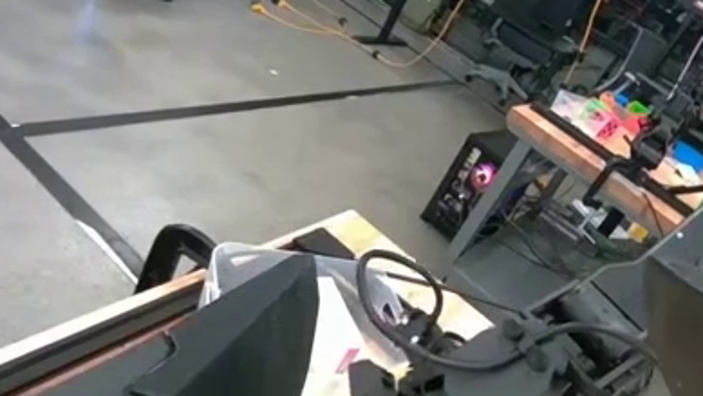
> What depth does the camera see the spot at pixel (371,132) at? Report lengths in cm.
326.6 cm.
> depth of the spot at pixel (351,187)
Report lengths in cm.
267.8 cm.
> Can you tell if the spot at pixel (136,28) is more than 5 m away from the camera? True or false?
False.
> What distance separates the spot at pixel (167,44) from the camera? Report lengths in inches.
123.4 in.
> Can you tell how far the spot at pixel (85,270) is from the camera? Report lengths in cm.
172.8 cm.
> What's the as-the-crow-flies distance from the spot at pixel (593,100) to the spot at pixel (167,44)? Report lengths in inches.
85.2 in.
